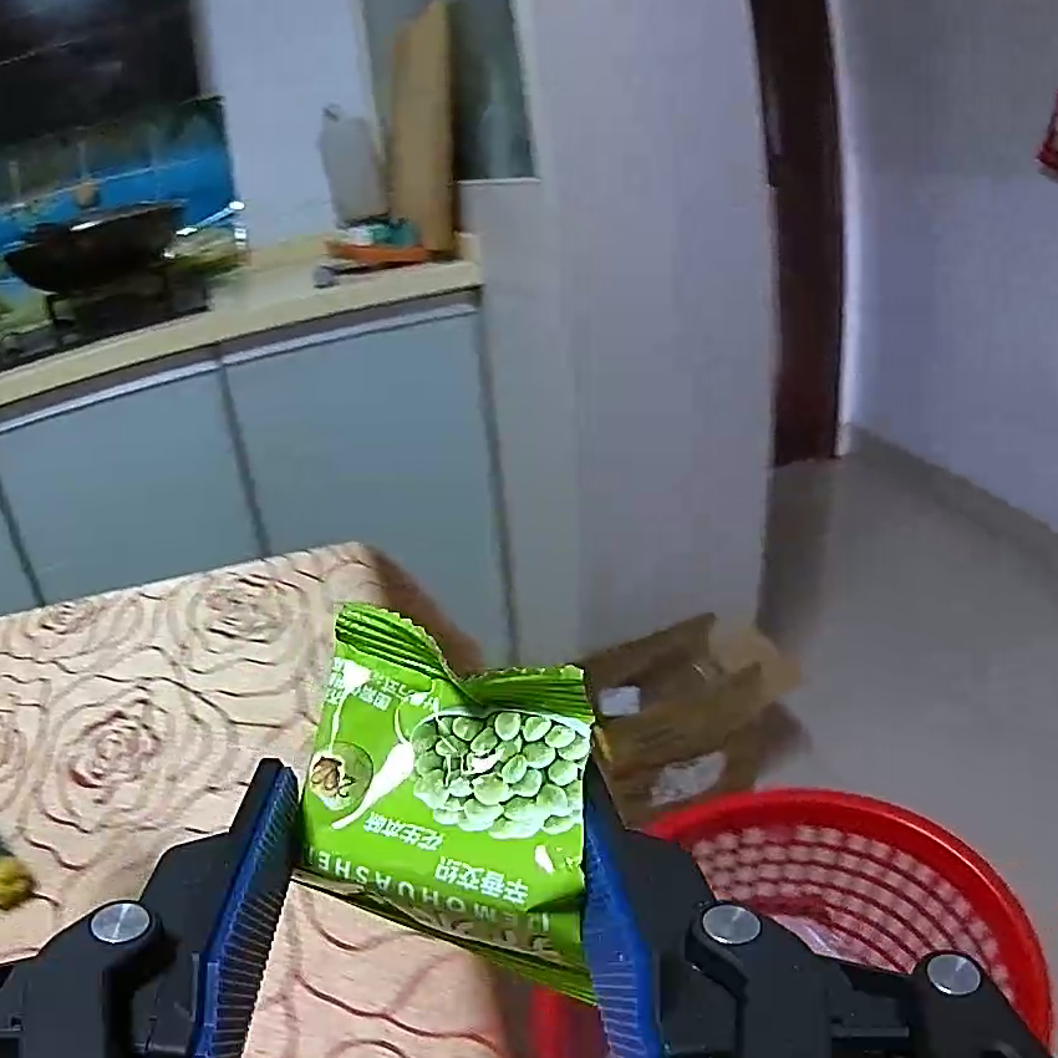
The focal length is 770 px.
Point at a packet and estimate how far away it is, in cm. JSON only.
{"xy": [443, 789], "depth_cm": 10.9}
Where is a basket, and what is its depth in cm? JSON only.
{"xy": [865, 868], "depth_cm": 29.3}
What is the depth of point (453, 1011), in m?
0.24
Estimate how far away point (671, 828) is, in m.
0.30
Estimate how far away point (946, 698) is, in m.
1.21
